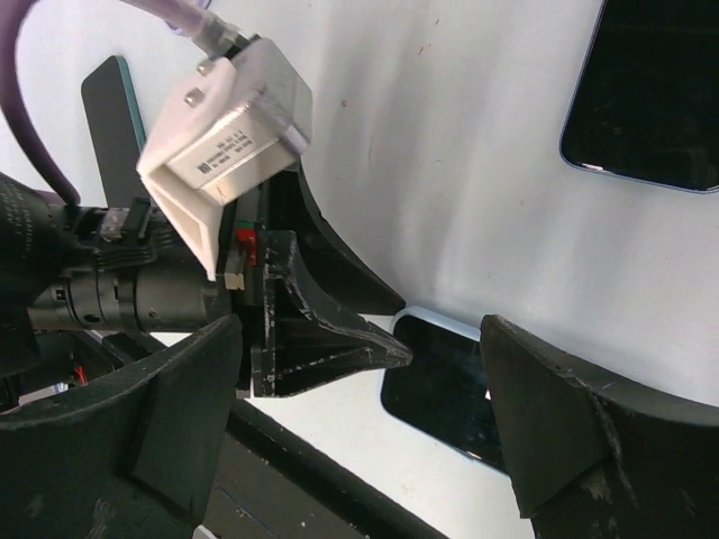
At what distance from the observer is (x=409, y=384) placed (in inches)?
10.49

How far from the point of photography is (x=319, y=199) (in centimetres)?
29.6

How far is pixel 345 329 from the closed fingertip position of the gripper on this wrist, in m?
0.055

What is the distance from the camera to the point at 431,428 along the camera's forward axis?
26.2 cm

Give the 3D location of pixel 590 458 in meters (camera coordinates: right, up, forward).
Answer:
(0.040, -0.033, 0.076)

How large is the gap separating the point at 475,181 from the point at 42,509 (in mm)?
221

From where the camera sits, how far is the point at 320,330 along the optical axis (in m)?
0.209

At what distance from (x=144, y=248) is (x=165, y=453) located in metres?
0.111

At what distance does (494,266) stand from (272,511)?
287mm

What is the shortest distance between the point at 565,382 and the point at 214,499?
1.375 feet

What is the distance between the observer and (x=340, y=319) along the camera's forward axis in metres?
0.203

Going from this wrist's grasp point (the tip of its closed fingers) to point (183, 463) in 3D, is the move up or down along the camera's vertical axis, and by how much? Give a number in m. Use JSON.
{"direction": "down", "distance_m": 0.027}

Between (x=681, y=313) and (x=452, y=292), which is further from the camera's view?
(x=452, y=292)

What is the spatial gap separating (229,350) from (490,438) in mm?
169

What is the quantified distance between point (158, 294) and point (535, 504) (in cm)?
15.5

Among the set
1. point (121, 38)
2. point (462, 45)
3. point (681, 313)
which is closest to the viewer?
point (681, 313)

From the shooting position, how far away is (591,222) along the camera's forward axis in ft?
0.687

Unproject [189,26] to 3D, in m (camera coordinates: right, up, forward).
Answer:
(-0.054, 0.076, 0.135)

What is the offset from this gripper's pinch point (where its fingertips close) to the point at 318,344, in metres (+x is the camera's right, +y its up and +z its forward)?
(-0.021, -0.019, 0.067)

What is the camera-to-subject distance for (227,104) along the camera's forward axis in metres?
0.123

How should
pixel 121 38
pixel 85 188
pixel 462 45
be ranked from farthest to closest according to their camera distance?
pixel 85 188 > pixel 121 38 > pixel 462 45

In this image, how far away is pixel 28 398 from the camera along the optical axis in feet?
1.566

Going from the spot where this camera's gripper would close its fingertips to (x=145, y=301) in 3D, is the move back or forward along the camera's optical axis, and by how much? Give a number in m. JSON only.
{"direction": "forward", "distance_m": 0.032}

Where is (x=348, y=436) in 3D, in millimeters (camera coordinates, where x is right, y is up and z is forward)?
(-11, -118, 316)

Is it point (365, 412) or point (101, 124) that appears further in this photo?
point (101, 124)

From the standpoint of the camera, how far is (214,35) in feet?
0.443

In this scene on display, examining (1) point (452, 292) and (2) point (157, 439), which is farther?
(1) point (452, 292)
